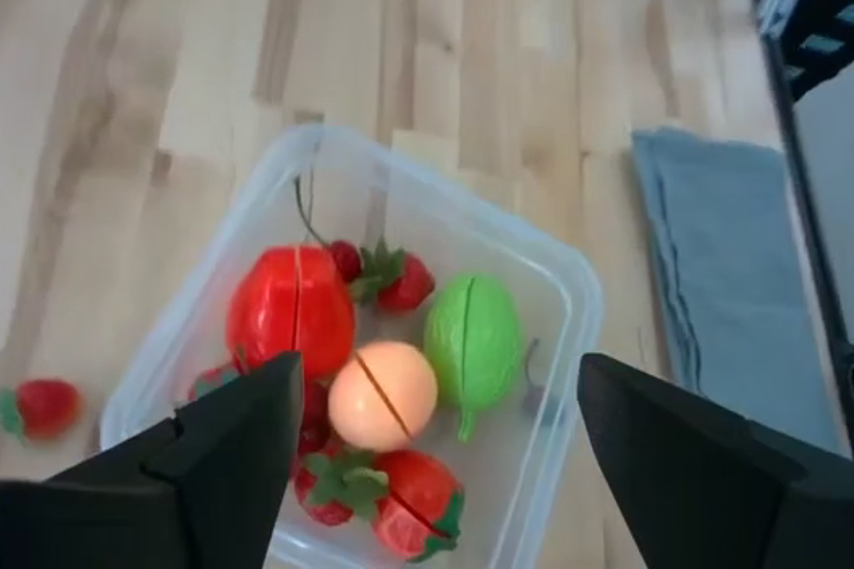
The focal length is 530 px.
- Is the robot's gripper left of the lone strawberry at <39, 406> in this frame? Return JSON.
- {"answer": false}
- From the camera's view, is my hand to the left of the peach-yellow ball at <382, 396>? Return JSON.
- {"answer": false}
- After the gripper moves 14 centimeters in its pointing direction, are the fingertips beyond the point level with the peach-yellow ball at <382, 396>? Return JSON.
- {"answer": true}
